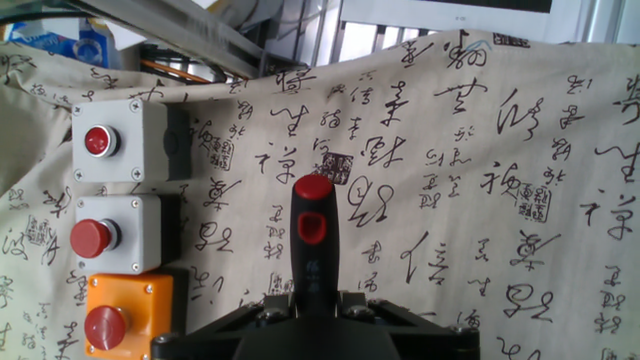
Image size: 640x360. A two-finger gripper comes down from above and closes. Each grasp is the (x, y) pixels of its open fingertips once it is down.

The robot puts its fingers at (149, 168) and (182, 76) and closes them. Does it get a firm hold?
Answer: No

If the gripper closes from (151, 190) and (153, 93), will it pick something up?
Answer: Yes

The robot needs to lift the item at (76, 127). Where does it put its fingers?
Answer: [[114, 189], [121, 95]]

